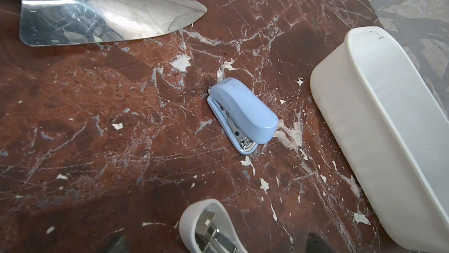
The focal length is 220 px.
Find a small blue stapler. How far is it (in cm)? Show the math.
Location: (242, 114)
Opposite edges: (220, 81), (264, 144)
Size in the image = √((264 − 220)² + (144 − 81)²) = 77 px
Physical size ≈ 5.8 cm
Depth = focal length × physical size / size in the image = 220 × 5.8 / 77 = 16.6 cm
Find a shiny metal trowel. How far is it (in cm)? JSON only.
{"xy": [91, 11], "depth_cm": 15.6}
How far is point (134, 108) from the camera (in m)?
0.164
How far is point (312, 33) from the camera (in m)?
0.345
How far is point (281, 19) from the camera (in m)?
0.313
